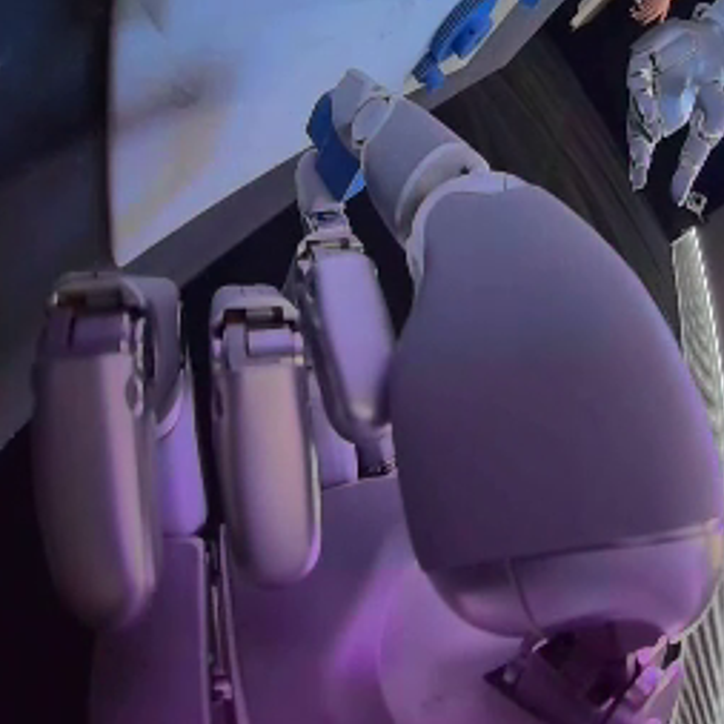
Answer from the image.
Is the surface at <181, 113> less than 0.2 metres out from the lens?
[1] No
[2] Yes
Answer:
2
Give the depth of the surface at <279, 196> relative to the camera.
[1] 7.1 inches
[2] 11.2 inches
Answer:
2
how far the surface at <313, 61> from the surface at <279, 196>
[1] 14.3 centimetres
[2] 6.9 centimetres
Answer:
1
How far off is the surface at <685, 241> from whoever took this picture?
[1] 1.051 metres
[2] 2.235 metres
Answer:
2
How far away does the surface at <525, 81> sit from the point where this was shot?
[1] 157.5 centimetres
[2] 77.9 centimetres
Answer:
1
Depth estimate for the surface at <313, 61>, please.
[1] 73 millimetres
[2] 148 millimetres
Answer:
2
